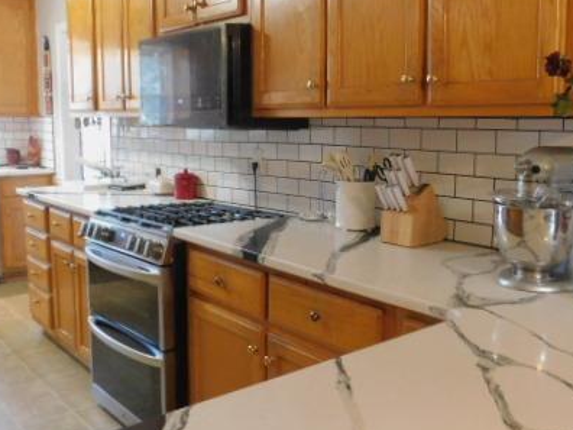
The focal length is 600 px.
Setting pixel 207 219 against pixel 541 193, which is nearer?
pixel 541 193

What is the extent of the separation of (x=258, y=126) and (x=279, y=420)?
1.77 metres

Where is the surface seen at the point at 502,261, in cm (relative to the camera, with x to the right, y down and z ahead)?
(65, 14, 177)

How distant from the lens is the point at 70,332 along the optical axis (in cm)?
337

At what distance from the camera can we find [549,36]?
4.71 feet

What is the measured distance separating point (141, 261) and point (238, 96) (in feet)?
2.50

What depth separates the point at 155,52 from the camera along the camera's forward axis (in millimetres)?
2842

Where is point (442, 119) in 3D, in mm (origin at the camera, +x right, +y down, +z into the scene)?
(551, -338, 2083)

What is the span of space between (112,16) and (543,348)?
2978 millimetres

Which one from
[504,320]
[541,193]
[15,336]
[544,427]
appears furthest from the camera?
[15,336]

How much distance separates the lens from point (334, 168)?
2220 mm

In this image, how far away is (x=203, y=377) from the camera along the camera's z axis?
2.27 m

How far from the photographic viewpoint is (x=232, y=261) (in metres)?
2.09

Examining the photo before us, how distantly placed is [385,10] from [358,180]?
65 centimetres

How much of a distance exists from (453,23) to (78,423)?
2.31 m

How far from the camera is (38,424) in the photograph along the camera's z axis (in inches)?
109

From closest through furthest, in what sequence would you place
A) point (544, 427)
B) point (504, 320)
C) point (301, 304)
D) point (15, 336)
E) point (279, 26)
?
1. point (544, 427)
2. point (504, 320)
3. point (301, 304)
4. point (279, 26)
5. point (15, 336)

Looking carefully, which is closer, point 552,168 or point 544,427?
point 544,427

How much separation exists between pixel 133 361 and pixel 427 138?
148cm

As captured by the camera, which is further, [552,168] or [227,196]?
[227,196]

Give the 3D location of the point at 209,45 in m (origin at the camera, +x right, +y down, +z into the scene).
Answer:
(-0.31, -0.69, 2.46)

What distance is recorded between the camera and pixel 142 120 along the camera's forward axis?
119 inches

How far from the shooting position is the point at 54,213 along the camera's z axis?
3369mm
